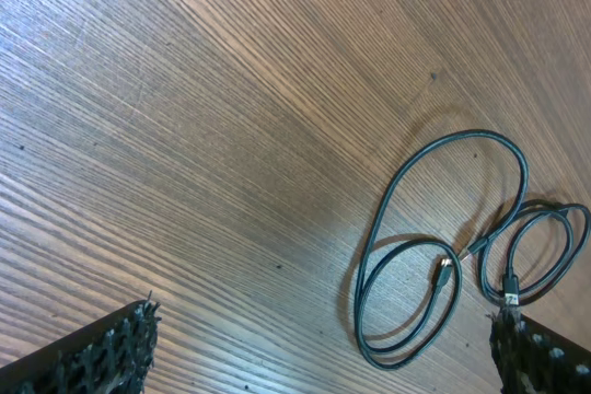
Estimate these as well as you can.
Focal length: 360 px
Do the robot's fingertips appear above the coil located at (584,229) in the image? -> No.
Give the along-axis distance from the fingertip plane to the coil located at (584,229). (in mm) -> The coil located at (584,229): 278 mm.
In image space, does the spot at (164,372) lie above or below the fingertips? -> In the camera image, the spot at (164,372) is below the fingertips.
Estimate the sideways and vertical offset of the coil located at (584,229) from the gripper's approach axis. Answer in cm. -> Go 29.5 cm right and 13.9 cm down.
